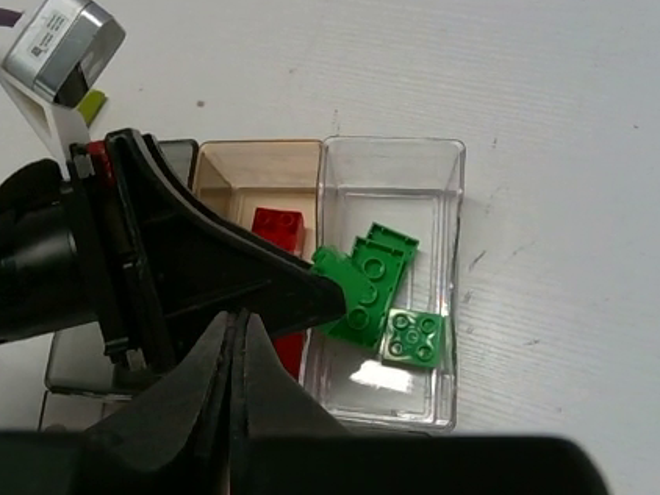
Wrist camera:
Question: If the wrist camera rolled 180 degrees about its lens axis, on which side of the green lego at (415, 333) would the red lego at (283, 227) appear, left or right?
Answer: Right

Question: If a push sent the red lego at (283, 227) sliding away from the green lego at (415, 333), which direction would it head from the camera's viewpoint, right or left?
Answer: Left

